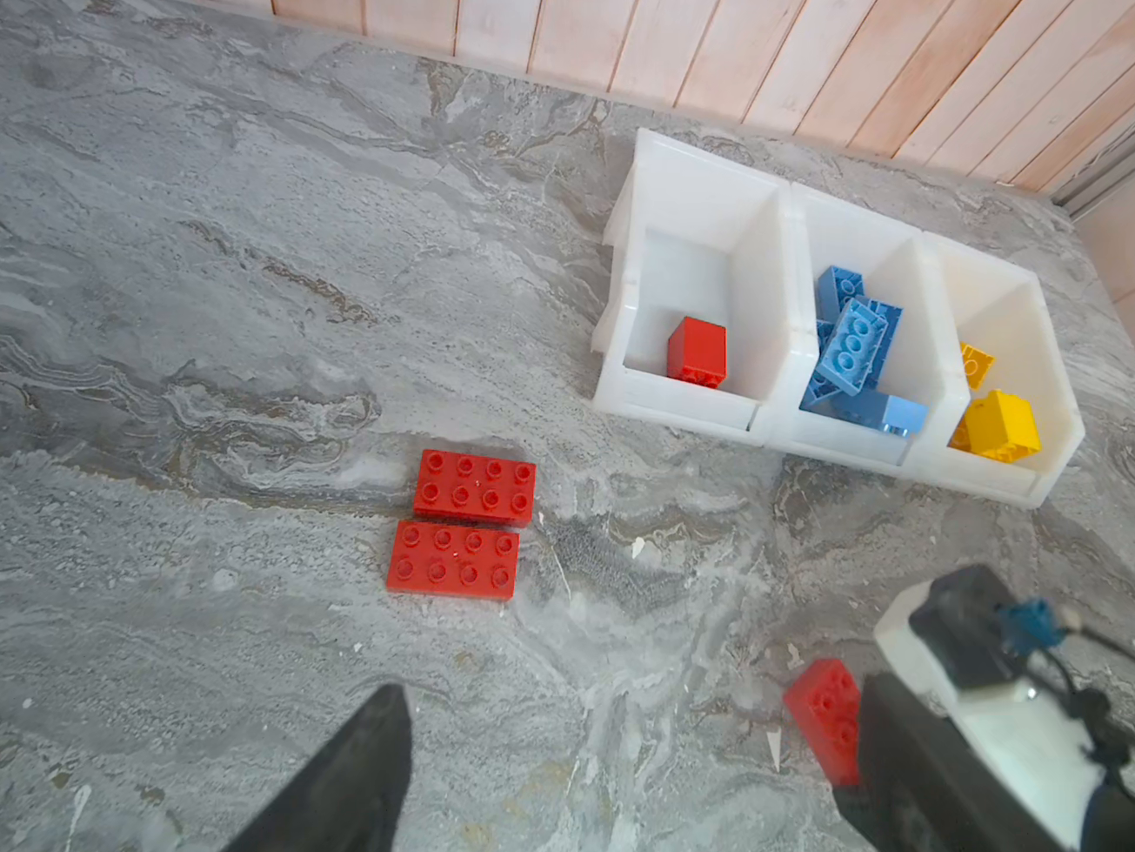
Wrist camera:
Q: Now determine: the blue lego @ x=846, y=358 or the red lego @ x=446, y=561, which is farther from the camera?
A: The blue lego
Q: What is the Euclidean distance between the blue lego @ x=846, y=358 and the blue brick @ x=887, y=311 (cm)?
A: About 7.1 cm
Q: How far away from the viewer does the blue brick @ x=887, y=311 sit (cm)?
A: About 45.1 cm
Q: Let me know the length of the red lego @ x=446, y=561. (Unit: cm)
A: About 6.3 cm
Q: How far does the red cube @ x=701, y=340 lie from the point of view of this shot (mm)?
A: About 403 mm
